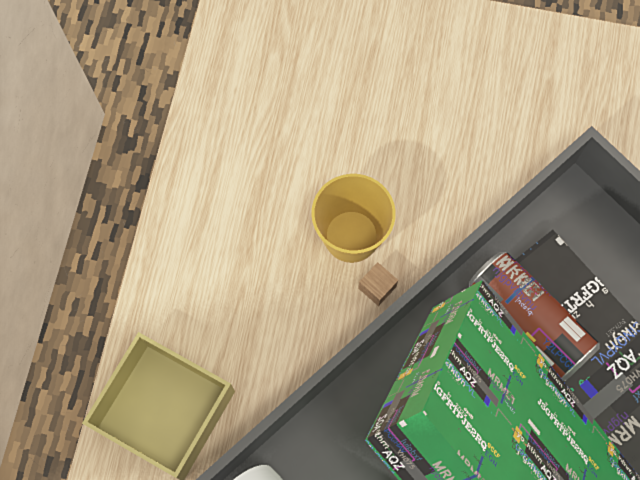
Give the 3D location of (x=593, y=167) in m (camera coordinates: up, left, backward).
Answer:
(0.078, -0.293, -1.068)

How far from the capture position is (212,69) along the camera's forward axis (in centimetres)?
113.3

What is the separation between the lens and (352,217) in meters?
1.075

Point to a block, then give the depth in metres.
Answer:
[378,284], 1.027 metres

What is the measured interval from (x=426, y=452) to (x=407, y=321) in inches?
13.03

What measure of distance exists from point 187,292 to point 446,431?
42.2 cm

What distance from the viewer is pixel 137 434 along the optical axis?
1008mm

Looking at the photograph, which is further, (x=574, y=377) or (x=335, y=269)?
(x=335, y=269)

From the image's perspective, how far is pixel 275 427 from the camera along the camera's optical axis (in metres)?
0.977

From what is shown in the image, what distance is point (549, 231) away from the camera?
3.513 feet

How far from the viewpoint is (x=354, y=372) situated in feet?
3.367

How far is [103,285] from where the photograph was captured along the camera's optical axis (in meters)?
1.686

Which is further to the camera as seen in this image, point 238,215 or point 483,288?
point 238,215

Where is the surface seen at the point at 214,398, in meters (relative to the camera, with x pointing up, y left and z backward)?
(-0.162, 0.108, -1.019)

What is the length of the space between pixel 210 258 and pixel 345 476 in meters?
0.269

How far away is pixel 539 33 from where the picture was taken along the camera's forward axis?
45.08 inches

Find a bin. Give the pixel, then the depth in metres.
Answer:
(160, 406), 1.017 metres

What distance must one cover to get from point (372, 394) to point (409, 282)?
126 mm

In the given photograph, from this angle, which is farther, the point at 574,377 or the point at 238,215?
the point at 238,215
